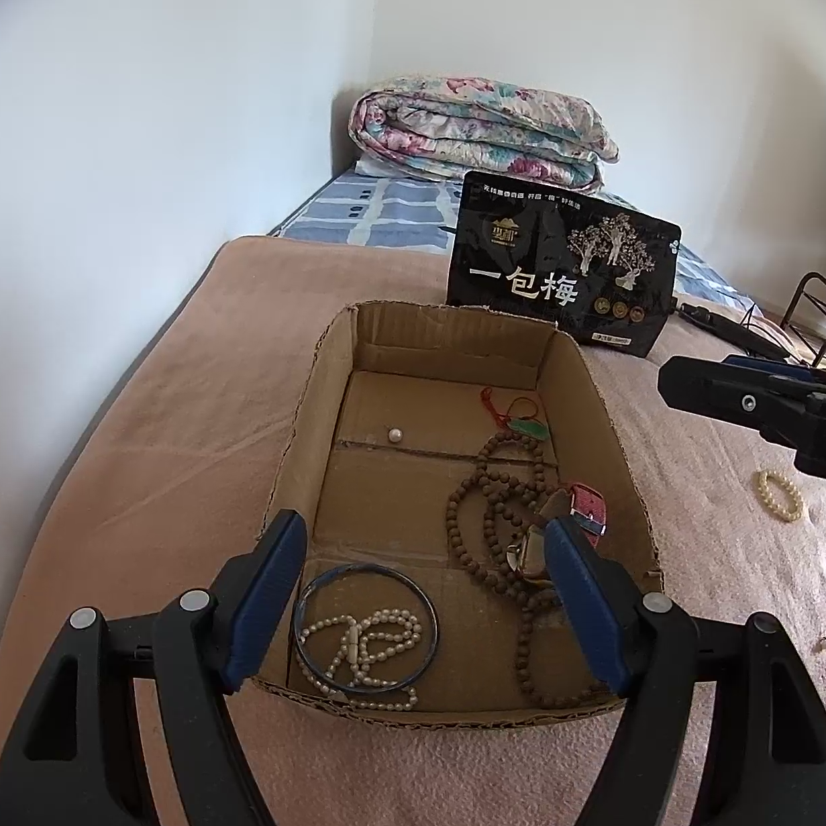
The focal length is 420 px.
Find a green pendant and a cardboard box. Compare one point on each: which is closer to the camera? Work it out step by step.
Green pendant: pixel (533, 428), depth ≈ 29.3 cm
Cardboard box: pixel (410, 368), depth ≈ 32.4 cm
Compare the depths: 29.3 < 32.4
Closer: green pendant
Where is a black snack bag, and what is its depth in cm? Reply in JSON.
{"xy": [586, 265], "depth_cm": 37.3}
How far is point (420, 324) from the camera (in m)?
0.306
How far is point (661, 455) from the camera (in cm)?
29.9
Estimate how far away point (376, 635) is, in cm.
17.7
